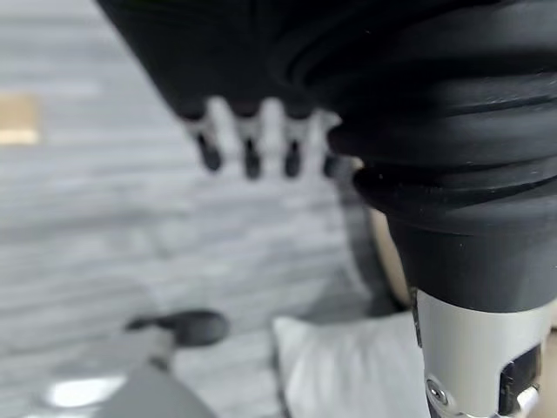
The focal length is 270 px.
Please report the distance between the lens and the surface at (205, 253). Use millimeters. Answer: Around 588 millimeters.
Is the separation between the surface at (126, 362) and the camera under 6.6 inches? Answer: no
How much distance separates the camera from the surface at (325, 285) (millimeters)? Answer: 636 millimeters from the camera.
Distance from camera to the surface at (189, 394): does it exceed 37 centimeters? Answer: no
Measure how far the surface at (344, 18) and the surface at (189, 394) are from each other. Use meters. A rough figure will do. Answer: Around 0.33 meters.
